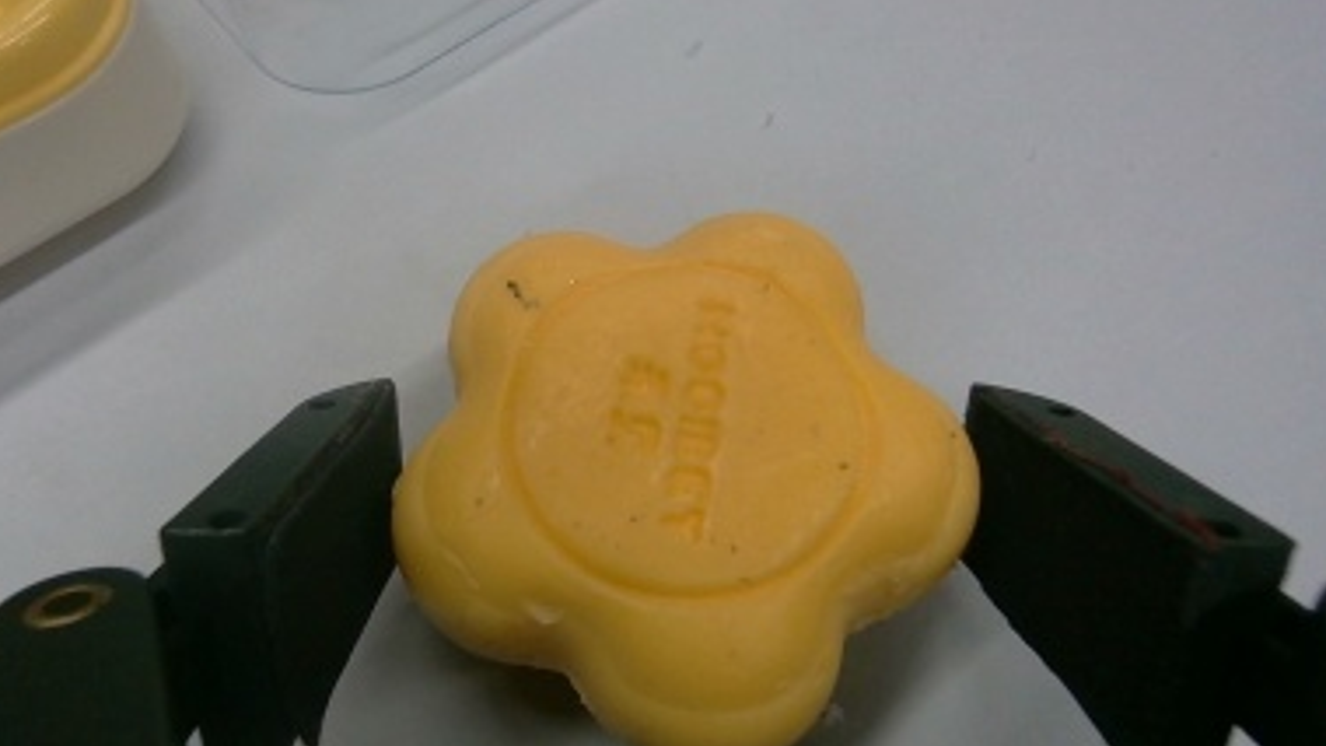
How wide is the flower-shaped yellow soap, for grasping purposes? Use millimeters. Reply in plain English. Just about 57 millimetres.
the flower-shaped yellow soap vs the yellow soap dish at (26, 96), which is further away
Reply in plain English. The yellow soap dish sits farther back.
